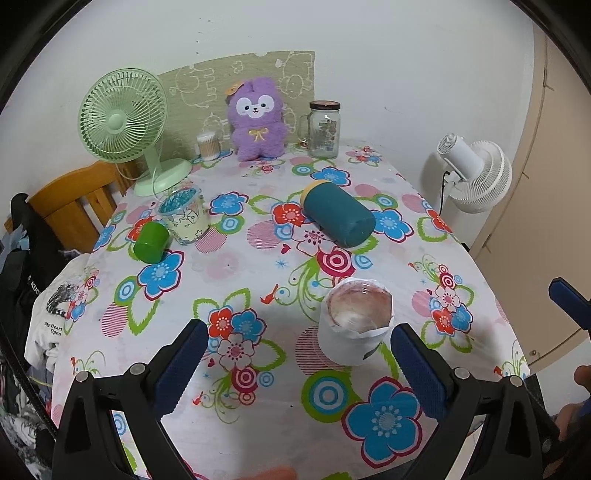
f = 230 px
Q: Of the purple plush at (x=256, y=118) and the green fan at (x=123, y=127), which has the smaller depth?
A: green fan
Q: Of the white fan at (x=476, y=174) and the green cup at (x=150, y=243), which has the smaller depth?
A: green cup
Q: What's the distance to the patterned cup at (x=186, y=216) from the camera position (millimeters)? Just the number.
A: 299
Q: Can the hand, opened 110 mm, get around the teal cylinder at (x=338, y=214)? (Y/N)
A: Y.
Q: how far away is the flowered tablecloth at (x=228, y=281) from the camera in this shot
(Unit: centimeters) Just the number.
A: 28.9
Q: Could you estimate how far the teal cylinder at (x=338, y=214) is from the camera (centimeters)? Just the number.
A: 30.1
